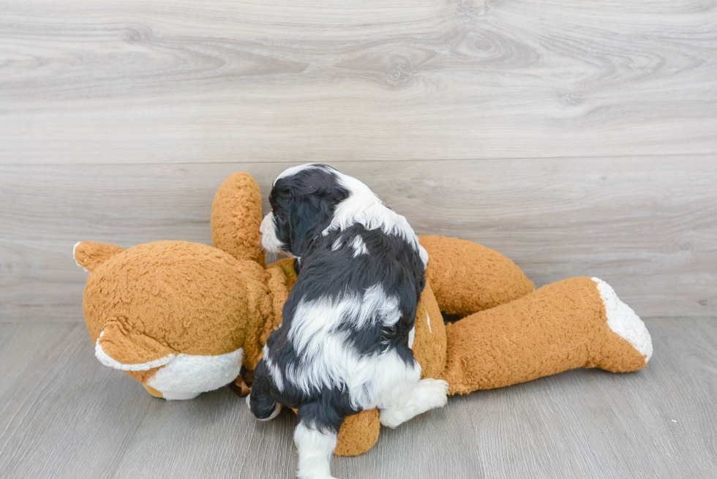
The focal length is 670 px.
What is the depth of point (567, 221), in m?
0.766
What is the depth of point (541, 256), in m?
0.782
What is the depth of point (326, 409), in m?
0.551
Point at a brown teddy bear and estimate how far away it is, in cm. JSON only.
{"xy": [245, 300], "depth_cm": 63.3}
